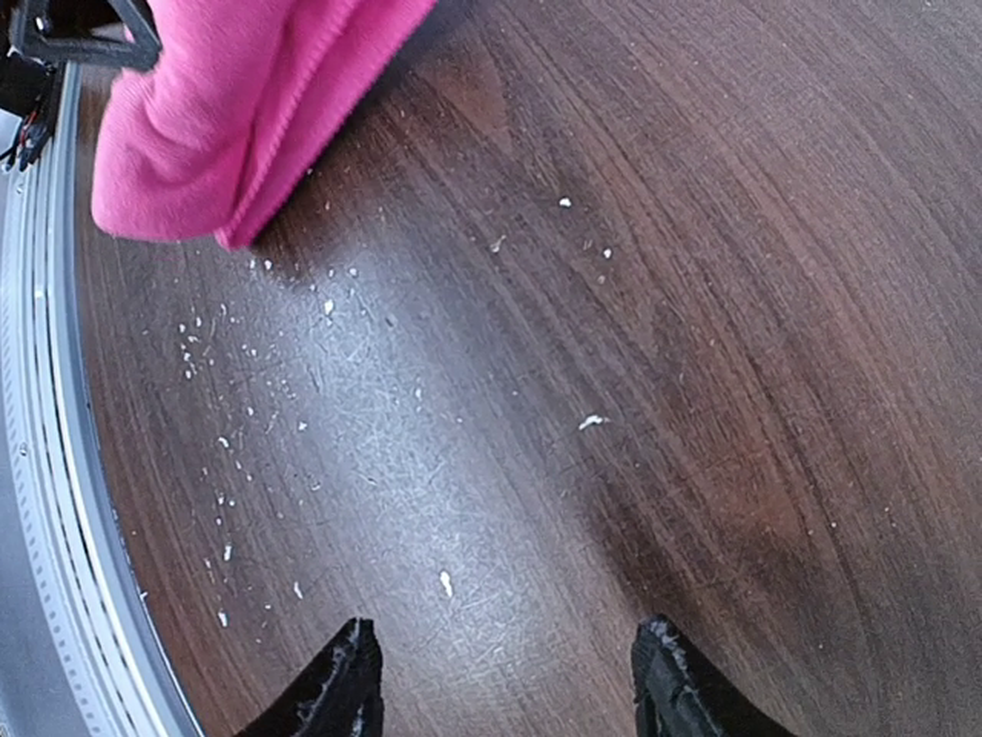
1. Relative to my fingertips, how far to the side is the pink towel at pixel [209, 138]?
Looks like 10.5 cm left.
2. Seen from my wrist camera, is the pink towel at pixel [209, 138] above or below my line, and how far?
Jog 9.9 cm up.
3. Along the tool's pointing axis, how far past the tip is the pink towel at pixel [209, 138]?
Something like 11.0 cm.
